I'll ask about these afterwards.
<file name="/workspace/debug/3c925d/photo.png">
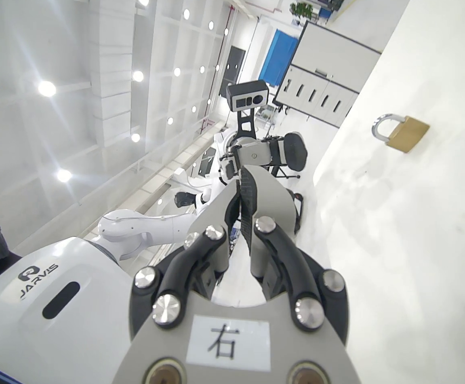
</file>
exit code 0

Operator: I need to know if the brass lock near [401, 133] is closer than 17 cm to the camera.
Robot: No
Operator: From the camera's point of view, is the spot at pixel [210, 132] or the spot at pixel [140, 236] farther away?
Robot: spot at pixel [210, 132]
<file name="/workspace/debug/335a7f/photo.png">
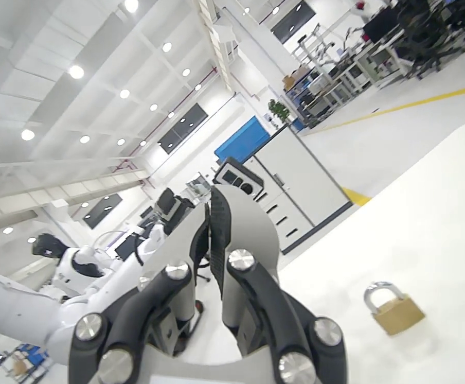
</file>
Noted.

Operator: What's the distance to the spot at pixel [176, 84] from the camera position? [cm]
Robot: 591.8
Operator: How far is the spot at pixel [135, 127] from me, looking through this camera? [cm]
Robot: 589.4
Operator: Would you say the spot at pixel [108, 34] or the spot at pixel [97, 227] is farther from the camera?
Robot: spot at pixel [97, 227]
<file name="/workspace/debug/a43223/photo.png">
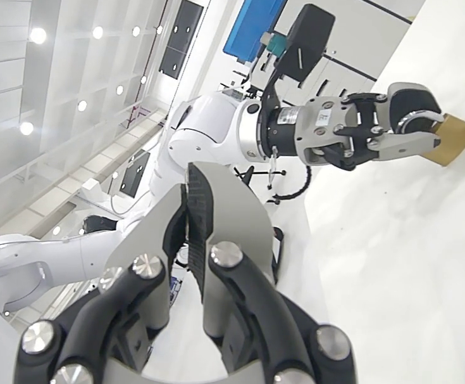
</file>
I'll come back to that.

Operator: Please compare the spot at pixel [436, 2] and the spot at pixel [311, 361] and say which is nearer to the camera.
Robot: spot at pixel [311, 361]
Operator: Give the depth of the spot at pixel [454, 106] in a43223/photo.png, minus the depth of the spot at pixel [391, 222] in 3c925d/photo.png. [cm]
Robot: 10.1
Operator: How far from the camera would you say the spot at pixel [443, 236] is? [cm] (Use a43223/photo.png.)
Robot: 29.3
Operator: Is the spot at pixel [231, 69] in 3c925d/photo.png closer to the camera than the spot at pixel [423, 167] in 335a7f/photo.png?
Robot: No
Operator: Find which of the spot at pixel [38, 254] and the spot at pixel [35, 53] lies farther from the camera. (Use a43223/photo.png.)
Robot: spot at pixel [35, 53]
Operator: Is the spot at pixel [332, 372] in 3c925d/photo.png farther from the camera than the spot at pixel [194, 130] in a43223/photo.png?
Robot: No
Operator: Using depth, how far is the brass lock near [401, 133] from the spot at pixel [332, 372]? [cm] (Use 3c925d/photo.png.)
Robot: 30.3
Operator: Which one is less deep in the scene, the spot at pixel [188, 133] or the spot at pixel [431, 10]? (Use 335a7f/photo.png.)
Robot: spot at pixel [431, 10]
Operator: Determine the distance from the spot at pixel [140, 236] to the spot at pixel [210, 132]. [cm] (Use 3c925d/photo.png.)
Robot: 605.6
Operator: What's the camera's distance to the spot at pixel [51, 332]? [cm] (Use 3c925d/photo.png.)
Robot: 28.9
